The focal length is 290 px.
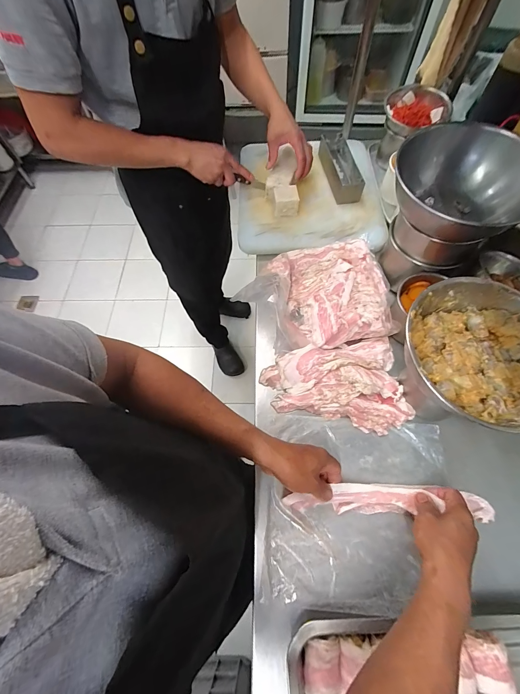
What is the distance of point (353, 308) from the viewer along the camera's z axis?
21.17 inches

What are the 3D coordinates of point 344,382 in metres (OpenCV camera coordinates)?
(0.144, 0.060, 0.489)

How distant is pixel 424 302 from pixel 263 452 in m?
0.310

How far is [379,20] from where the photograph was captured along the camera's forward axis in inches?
57.36

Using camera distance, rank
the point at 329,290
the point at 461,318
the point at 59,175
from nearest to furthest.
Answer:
1. the point at 461,318
2. the point at 329,290
3. the point at 59,175

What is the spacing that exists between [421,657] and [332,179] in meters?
0.803

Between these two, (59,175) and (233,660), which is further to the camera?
(59,175)

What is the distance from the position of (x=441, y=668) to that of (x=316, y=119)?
217.1 cm

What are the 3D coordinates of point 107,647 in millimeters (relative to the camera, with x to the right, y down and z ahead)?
(-81, 160, 152)

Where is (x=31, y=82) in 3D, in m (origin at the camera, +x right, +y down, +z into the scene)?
(-0.333, -0.386, 0.418)

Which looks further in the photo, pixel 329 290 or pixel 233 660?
pixel 233 660

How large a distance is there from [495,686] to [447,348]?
0.388 m

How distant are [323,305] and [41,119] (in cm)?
56.2

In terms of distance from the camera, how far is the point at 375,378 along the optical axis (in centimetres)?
48.8

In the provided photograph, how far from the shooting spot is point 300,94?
59.99 inches

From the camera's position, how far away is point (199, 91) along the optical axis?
0.564m

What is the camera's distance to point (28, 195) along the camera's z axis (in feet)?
6.847

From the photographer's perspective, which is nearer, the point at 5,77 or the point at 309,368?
the point at 309,368

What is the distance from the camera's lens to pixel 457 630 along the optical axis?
280 mm

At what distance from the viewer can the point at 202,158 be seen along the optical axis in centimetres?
62.1

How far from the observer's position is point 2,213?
189.9 cm

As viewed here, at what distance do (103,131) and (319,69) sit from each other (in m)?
1.620

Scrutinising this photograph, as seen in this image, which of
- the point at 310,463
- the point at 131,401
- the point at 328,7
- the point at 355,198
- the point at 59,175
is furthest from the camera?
the point at 59,175
